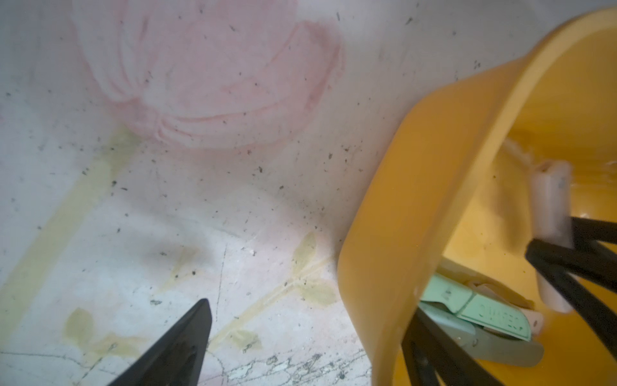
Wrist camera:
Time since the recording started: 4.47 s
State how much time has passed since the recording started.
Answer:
4.47 s have passed since the recording started.
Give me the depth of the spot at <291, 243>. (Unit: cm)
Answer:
Roughly 12.1 centimeters.
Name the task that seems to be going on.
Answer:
Moving small items into or out of a yellow container.
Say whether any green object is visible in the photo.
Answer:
Yes, a green object is visible.
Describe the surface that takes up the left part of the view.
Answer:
It is a pale, speckled surface with a faded pink flower design.
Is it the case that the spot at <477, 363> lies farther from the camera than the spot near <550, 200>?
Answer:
No.
